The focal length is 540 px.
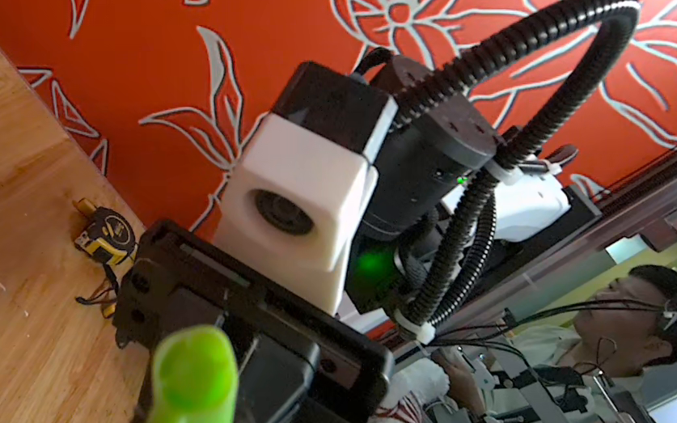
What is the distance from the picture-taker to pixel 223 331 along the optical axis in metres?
0.192

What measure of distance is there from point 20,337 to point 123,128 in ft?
1.361

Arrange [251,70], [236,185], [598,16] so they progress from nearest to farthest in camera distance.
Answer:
[236,185]
[598,16]
[251,70]

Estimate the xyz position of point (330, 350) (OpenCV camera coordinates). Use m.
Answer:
(-0.005, 0.045, 0.209)

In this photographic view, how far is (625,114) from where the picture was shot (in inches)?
33.22

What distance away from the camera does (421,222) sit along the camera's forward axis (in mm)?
302

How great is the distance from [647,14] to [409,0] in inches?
11.16

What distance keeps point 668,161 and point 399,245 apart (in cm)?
67.4

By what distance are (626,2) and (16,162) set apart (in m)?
0.585

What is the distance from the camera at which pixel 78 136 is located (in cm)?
79.1

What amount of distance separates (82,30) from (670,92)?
0.797m

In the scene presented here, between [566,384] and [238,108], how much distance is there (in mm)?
586

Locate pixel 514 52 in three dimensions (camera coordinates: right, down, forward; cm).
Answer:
(5.1, -4.7, 18.5)

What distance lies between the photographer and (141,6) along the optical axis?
0.731 meters

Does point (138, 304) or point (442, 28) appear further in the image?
point (442, 28)

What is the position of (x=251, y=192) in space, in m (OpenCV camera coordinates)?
(-0.025, -0.005, 0.152)

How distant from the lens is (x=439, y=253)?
0.943ft

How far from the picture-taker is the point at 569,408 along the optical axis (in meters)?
0.932

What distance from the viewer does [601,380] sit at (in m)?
0.872

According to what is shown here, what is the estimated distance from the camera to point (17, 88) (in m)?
0.647

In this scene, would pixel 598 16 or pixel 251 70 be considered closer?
pixel 598 16

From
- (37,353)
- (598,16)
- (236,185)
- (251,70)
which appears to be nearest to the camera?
(236,185)

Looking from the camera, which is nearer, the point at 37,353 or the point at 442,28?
the point at 37,353
